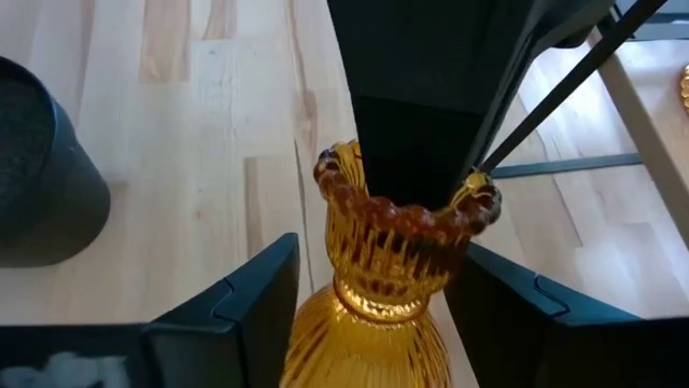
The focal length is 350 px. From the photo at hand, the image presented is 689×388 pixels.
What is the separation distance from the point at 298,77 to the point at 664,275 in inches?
14.08

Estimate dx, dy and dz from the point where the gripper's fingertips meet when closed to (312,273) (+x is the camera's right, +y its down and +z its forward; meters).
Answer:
(-0.032, 0.042, 0.148)

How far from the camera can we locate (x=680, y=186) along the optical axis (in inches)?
5.94

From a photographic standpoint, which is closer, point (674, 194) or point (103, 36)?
point (674, 194)

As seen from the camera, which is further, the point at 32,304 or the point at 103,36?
the point at 103,36

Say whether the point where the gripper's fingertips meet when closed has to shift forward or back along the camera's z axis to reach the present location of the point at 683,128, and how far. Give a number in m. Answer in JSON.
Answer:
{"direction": "forward", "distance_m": 0.052}

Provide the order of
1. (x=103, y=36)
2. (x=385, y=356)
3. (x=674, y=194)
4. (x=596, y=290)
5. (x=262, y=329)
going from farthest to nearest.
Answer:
(x=103, y=36)
(x=596, y=290)
(x=674, y=194)
(x=385, y=356)
(x=262, y=329)

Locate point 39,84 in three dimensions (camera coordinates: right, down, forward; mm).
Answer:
(-171, -60, 195)

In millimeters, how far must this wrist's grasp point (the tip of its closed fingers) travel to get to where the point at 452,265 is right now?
33

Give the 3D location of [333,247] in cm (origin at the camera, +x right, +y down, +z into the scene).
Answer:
(-0.2, 1.4, 8.5)

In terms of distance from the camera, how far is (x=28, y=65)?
29.6cm

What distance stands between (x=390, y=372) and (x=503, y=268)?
4.2 centimetres

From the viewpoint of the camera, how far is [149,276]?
0.244 m

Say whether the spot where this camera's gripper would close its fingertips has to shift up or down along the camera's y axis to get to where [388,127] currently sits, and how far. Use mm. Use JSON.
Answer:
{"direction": "up", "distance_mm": 31}

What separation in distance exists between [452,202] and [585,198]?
0.996 feet

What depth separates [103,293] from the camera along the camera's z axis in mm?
236

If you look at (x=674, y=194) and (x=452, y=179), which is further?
(x=674, y=194)

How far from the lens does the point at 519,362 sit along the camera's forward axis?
0.223ft

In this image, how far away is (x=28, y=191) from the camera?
0.586 feet

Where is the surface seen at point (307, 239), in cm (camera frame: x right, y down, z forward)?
(-2.7, 3.8, 26.7)

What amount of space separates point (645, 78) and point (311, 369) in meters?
0.205

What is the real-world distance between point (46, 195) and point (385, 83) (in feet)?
0.710

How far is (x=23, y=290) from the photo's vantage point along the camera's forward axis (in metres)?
0.232

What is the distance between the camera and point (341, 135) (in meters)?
0.307

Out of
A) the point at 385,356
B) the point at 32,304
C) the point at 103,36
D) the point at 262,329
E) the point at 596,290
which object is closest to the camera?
the point at 262,329

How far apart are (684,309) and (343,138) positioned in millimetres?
308

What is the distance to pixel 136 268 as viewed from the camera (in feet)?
0.804
